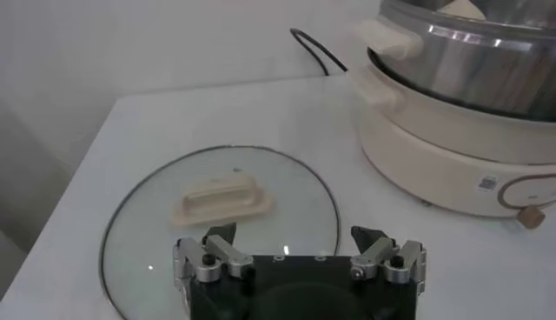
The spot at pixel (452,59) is 18.9 centimeters above the tabletop.
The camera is 30.4 centimeters above the tabletop.
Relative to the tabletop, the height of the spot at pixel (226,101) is 0.0 centimeters.
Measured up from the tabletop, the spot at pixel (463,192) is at 4.3 centimeters.
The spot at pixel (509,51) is 20.6 centimeters above the tabletop.
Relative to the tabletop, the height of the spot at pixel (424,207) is 0.0 centimeters.
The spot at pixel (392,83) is 14.4 centimeters above the tabletop.
